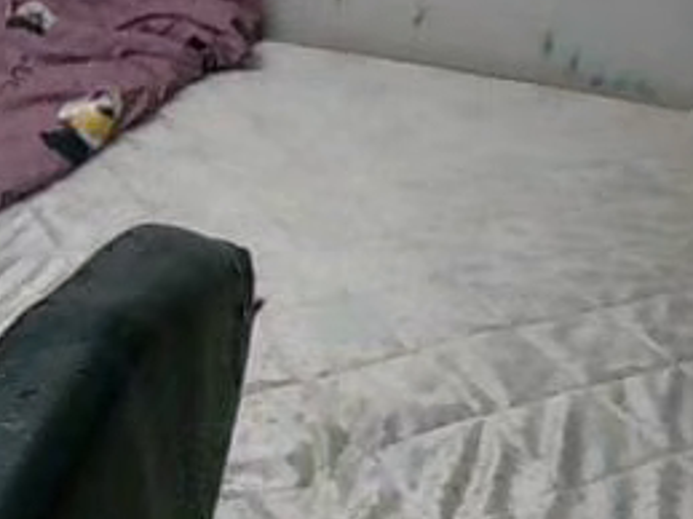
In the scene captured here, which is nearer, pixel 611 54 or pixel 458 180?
pixel 458 180

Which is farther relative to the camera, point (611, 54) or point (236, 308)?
point (611, 54)

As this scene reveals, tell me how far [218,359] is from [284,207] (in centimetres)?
97.0

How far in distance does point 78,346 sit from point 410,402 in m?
0.719

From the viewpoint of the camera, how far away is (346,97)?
4.389ft

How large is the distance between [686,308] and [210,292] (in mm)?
883

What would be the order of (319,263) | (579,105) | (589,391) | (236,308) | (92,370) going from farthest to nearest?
(579,105)
(319,263)
(589,391)
(236,308)
(92,370)

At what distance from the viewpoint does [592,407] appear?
78.3cm

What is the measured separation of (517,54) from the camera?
144.5 cm

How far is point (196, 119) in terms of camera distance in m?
1.256

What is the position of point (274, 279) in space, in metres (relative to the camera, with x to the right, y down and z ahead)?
(-0.058, 0.016, 0.935)

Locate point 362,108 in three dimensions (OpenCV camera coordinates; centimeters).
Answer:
(2.1, -18.3, 131.3)

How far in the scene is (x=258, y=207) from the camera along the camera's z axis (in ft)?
3.478

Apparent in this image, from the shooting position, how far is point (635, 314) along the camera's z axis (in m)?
0.906

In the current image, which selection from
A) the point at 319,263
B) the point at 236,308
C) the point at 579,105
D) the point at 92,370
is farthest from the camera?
the point at 579,105

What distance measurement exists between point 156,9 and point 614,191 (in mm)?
617

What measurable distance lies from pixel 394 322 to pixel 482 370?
0.300ft

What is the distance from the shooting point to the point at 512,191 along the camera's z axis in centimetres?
112.0

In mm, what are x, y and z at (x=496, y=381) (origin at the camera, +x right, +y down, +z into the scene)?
(113, 91, 811)

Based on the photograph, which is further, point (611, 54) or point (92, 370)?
point (611, 54)

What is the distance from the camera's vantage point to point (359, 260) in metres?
0.969

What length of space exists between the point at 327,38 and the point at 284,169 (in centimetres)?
43.9

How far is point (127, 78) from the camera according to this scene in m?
1.258
